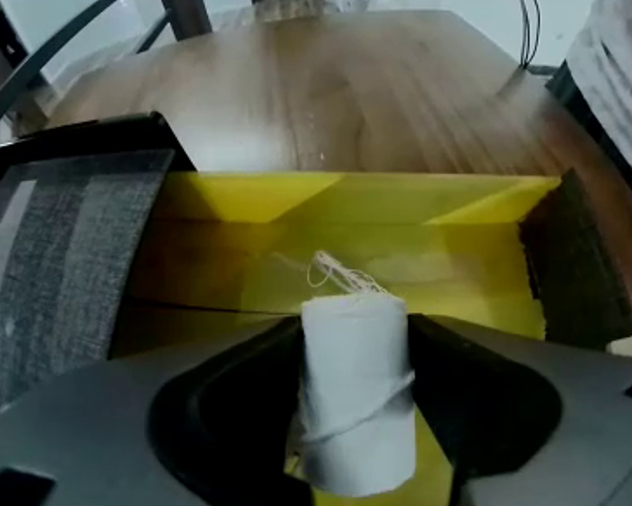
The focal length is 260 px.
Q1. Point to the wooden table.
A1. <316, 89>

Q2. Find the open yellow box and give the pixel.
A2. <355, 223>

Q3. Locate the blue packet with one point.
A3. No blue packet visible.

